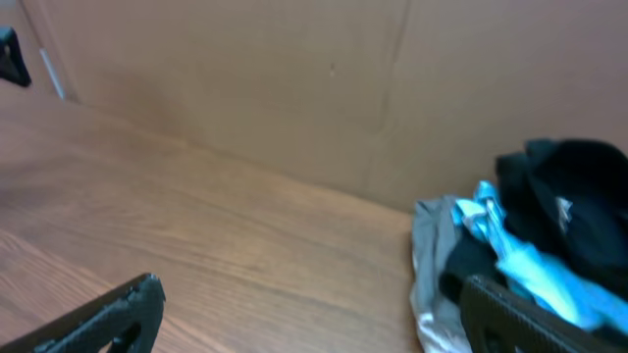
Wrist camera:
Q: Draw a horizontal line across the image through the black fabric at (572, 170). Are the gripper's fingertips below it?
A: Yes.
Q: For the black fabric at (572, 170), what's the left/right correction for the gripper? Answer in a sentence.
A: With respect to the gripper tips, the lateral displacement of the black fabric at (572, 170) is 269 mm right.
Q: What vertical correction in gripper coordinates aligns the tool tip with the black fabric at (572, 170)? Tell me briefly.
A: Shift 60 mm down.
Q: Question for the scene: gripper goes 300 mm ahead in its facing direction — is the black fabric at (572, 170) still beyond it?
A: no
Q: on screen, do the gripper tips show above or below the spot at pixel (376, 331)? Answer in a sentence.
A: In the shot, the gripper tips are above the spot at pixel (376, 331).
